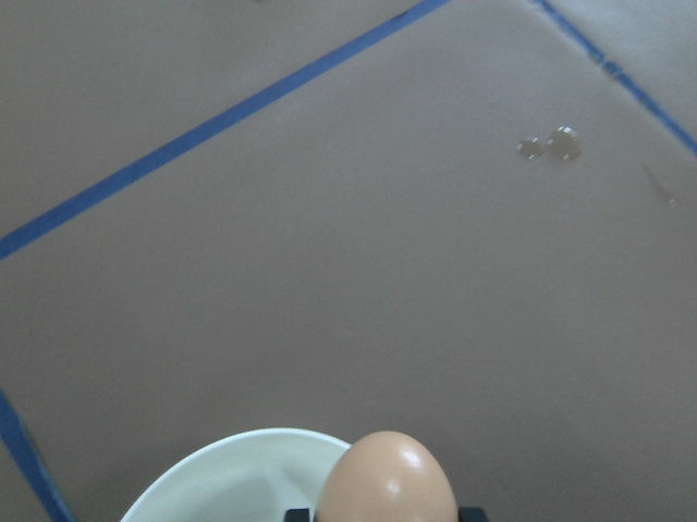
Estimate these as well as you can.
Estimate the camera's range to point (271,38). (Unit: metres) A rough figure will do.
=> 0.31 m
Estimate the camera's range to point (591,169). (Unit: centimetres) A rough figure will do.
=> 32 cm
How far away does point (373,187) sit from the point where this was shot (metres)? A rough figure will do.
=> 0.29 m
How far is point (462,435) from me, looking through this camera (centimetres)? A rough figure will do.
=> 24 cm
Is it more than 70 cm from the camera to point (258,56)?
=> no
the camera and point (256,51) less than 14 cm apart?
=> no
